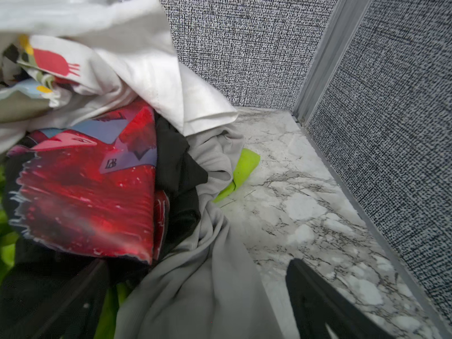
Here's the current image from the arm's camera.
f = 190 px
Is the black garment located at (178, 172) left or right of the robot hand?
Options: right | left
left
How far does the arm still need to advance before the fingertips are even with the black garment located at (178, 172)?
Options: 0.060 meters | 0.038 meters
0.060 meters
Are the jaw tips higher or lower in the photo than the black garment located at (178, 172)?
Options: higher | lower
lower
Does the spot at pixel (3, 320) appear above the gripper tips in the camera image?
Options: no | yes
no
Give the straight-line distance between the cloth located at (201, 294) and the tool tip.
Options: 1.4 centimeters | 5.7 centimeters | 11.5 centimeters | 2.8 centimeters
2.8 centimeters
